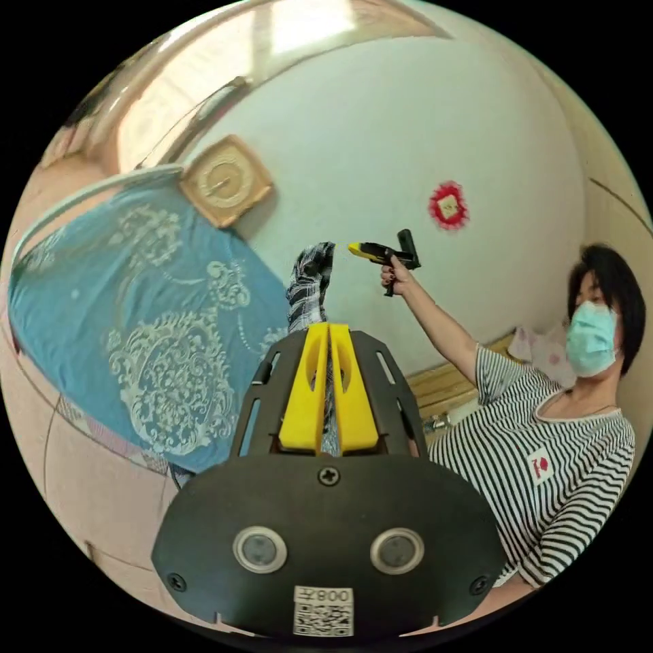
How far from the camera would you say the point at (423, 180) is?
That's 86.6 centimetres.
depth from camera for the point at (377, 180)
Roughly 88.8 centimetres.
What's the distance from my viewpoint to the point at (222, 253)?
About 90.4 centimetres from the camera.
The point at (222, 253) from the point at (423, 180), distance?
Roughly 126.6 centimetres in a straight line.
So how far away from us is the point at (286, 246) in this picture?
Depth: 115.8 centimetres.
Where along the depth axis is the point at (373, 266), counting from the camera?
Close to 124.9 centimetres.
